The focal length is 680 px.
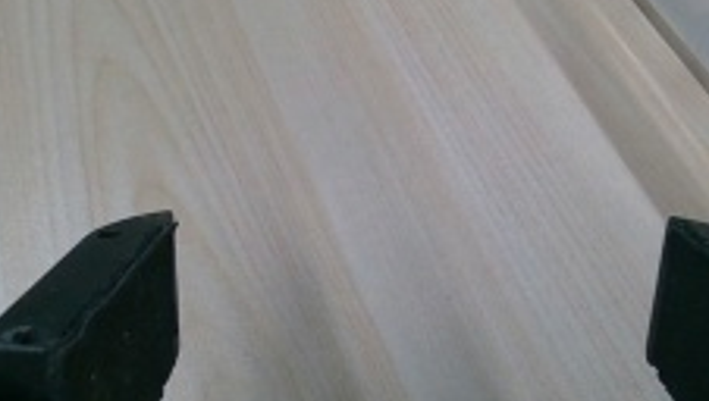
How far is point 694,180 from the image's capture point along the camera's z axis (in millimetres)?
161

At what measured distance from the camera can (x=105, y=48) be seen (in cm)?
18.7

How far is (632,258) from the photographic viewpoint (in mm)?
152

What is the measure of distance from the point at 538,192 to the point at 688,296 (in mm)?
73

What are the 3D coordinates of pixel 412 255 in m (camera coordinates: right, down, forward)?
(0.013, 0.012, 0.154)

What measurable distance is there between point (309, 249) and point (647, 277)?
7.5 centimetres

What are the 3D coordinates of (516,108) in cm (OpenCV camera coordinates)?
(4.1, -2.3, 17.3)

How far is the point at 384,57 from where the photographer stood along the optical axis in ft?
0.60

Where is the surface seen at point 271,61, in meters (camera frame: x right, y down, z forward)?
(-0.022, -0.037, 0.183)

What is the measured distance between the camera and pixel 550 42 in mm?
183

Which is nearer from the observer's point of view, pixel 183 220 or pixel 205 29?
pixel 183 220

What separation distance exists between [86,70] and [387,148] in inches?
3.35

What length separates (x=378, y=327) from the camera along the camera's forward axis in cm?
14.6

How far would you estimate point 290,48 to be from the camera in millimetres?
185

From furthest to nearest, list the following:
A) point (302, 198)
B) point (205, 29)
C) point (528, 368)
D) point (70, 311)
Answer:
point (205, 29) > point (302, 198) > point (528, 368) > point (70, 311)

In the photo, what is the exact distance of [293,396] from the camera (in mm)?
139

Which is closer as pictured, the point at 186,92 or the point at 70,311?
the point at 70,311

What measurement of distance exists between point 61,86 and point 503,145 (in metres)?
0.12

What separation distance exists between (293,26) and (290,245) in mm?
67

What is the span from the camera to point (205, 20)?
0.627 ft

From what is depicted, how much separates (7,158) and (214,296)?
0.222ft

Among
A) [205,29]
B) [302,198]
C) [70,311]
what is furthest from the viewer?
[205,29]
